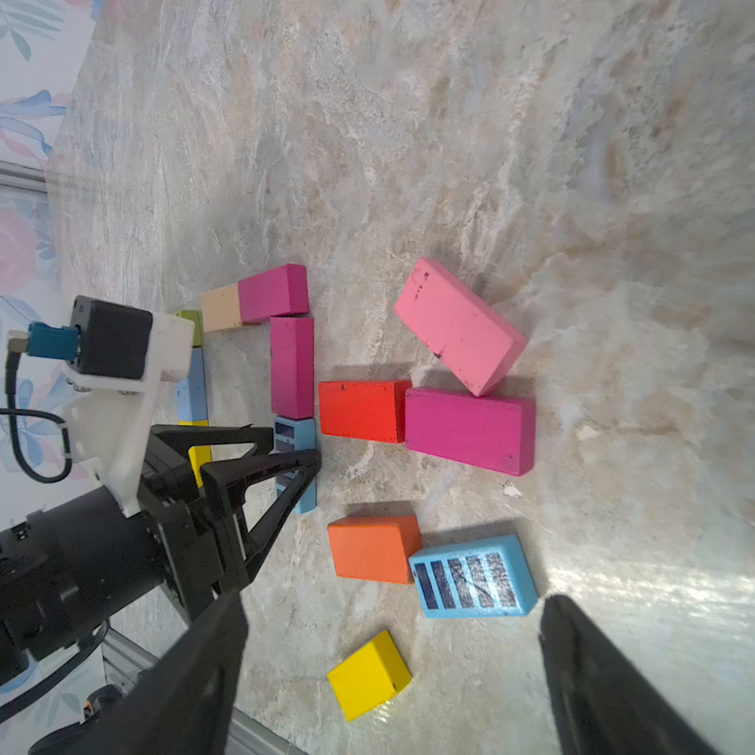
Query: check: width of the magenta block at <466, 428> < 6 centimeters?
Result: Yes.
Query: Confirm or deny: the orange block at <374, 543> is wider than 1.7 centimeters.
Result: Yes.
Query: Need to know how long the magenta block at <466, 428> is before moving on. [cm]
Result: Approximately 6.3 centimeters.
